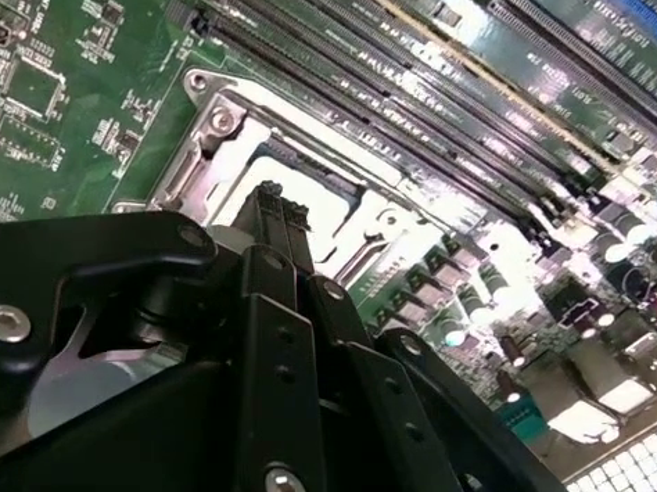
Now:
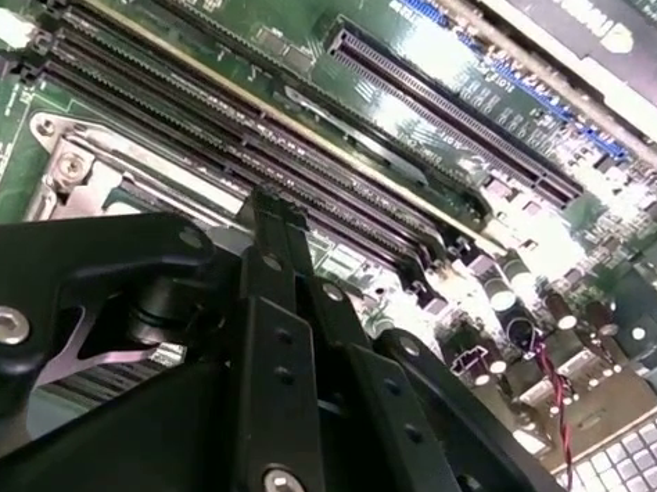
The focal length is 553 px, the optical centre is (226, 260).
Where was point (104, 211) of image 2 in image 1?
[247, 166]
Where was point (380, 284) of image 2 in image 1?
[496, 240]
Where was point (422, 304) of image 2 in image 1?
[547, 254]
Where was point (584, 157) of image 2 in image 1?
out of view
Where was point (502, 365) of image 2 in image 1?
[610, 317]
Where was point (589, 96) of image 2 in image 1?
out of view
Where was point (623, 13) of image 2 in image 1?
out of view
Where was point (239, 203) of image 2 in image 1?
[374, 158]
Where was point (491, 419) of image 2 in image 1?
on the gripper
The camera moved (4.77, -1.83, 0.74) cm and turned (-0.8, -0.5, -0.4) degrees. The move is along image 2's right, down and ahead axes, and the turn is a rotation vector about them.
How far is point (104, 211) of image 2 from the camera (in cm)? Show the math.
Same point in image 1: (247, 166)
Lens distortion: small
Without the rotation = (247, 166) rotated by (0.8, 0.5, 0.4) degrees = (253, 158)
Disparity in x = 253 − 104 = 149 px
Pixels from centre = 253 − 226 = 27 px
Depth = (focal length × move right − pixels from centre × move ahead) / disparity = (553 × 4.77 − 27 × 0.74) / 149 = (2637.81 − 19.98) / 149 = 2617.83 / 149 = 17.6 cm
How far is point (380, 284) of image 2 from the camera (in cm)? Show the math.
Same point in image 1: (496, 240)
Lens distortion: small
Without the rotation = (496, 240) rotated by (0.8, 0.5, 0.4) degrees = (502, 234)
Disparity in x = 502 − 380 = 122 px
Pixels from centre = 502 − 226 = 276 px
Depth = (focal length × move right − pixels from centre × move ahead) / disparity = (553 × 4.77 − 276 × 0.74) / 122 = (2637.81 − 204.24) / 122 = 2433.57 / 122 = 19.9 cm
